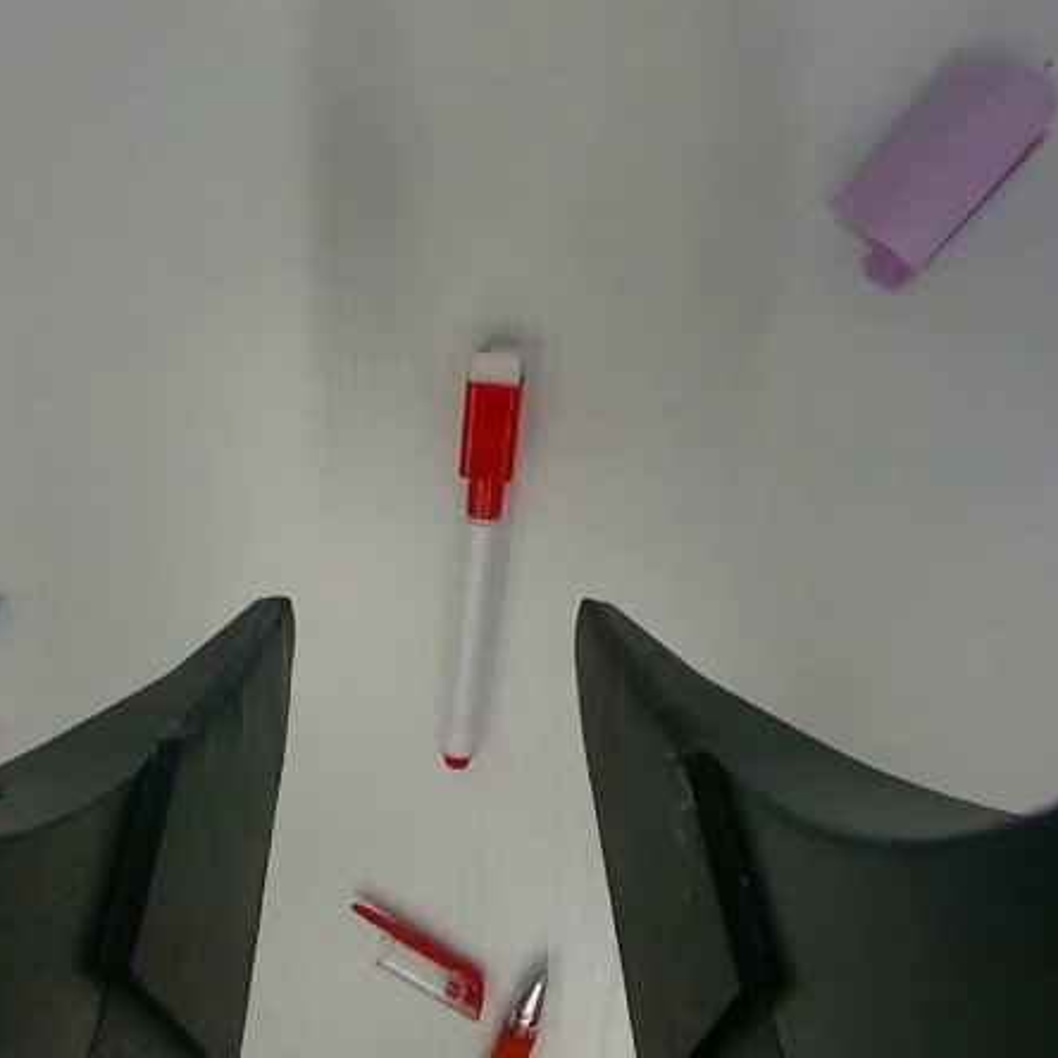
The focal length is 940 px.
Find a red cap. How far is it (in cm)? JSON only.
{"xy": [494, 389], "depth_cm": 21.3}
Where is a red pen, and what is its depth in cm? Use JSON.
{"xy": [525, 1023], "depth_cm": 27.5}
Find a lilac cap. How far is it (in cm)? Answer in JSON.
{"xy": [982, 117], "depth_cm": 17.6}
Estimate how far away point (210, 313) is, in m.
0.230
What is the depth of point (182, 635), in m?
0.260
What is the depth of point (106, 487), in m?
0.250
